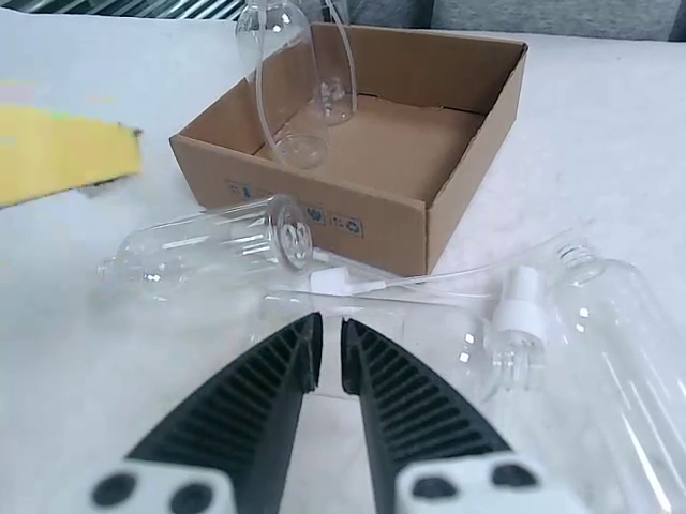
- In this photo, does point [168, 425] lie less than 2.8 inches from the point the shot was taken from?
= nope
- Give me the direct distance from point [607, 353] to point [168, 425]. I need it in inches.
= 7.4
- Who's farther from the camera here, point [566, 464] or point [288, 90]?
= point [288, 90]
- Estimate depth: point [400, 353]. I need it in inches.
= 4.7
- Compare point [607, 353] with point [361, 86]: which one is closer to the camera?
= point [607, 353]
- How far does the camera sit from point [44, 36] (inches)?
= 20.8
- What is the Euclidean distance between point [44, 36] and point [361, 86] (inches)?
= 15.8
